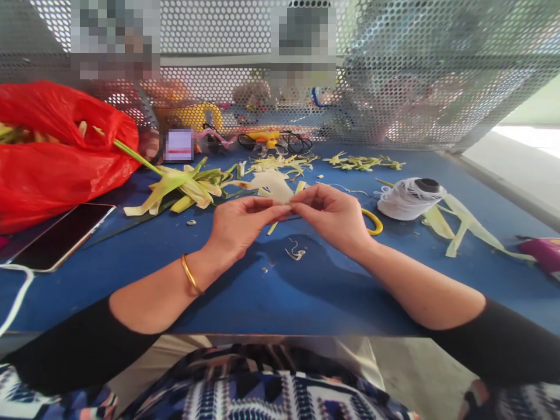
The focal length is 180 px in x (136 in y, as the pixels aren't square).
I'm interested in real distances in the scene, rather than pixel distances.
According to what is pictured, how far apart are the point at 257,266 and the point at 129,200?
1.091 feet

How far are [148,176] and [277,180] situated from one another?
0.39 m

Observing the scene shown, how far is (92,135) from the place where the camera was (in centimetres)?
33.7

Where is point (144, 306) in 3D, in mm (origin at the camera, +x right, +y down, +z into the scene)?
(-132, 124, 166)

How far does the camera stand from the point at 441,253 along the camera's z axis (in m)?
0.33

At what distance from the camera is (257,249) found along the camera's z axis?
300 millimetres

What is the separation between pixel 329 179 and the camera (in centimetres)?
46.9

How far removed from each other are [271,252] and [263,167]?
299 mm

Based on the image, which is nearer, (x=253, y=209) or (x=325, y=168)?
(x=253, y=209)

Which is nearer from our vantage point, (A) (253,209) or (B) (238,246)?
(B) (238,246)

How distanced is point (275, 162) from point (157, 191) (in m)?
0.30

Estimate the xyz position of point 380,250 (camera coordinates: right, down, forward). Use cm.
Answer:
(11.2, 6.1, 22.3)

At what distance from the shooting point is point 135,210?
0.33 m

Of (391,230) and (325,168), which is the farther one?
(325,168)

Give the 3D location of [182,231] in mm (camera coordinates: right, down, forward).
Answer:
(-177, 51, 316)

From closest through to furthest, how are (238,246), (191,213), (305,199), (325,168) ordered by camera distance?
(238,246)
(305,199)
(191,213)
(325,168)

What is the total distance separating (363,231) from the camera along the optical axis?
0.23 meters

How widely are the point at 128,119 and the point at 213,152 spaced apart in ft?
0.68

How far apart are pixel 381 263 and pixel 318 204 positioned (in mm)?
116

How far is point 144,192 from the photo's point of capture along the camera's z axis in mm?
389

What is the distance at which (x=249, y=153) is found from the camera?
1.772 feet

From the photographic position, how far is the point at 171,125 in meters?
0.50

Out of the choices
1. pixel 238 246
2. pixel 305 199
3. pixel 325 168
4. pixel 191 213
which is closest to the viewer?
pixel 238 246
